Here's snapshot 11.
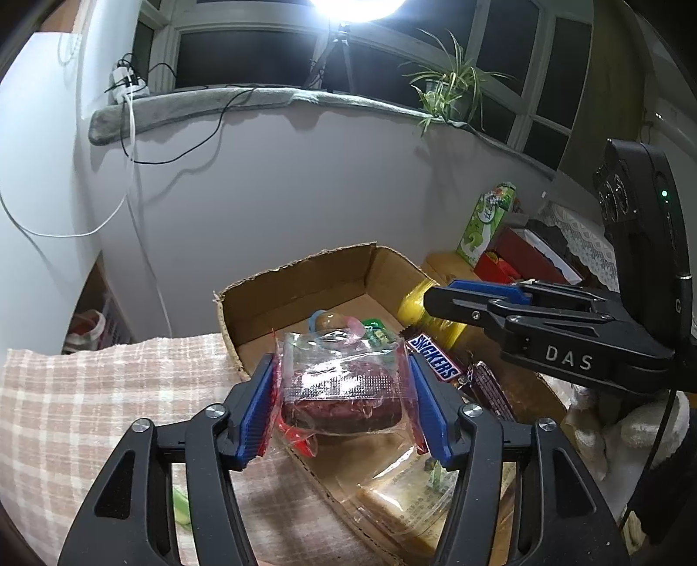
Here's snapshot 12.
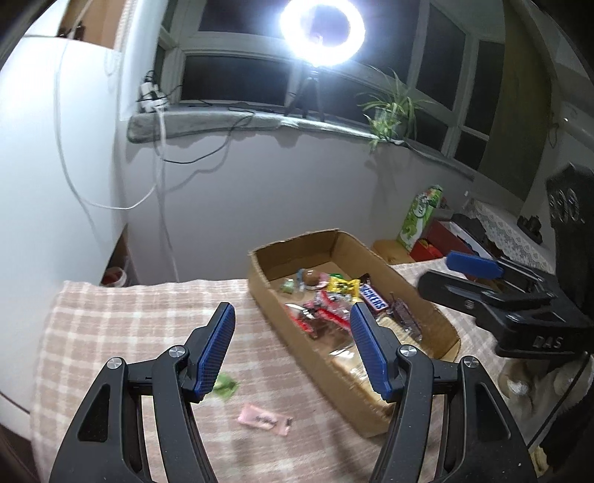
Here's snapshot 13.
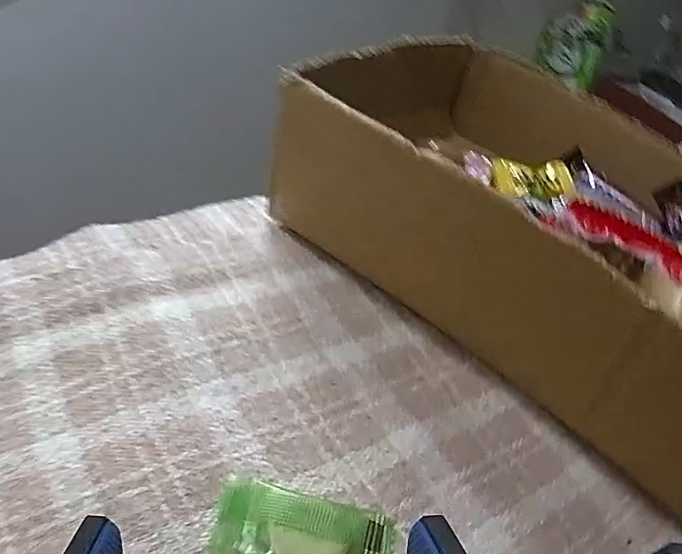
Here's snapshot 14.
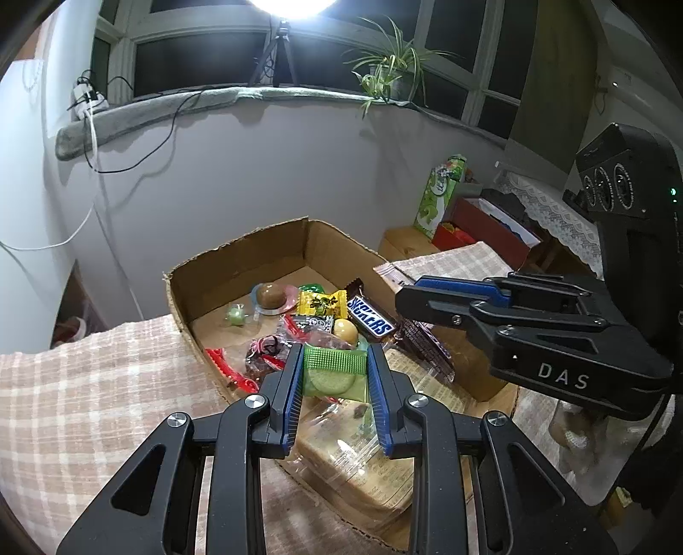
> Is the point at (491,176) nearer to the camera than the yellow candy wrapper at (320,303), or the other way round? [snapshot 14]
the yellow candy wrapper at (320,303)
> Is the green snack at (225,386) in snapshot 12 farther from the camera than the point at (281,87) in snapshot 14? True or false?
false
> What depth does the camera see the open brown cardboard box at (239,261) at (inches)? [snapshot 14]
9.5 in
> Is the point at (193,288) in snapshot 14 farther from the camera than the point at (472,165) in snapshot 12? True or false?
false
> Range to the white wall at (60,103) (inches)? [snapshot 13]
21.2 in
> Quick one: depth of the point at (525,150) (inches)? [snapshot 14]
34.7 in
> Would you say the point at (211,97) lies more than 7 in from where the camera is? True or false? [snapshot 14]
true
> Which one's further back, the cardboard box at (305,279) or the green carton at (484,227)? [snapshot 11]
the green carton
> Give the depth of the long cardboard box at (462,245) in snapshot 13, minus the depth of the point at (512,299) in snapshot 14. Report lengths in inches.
2.0 in
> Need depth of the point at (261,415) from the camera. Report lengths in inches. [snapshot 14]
2.9 in
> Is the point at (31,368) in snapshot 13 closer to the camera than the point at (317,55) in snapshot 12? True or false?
true
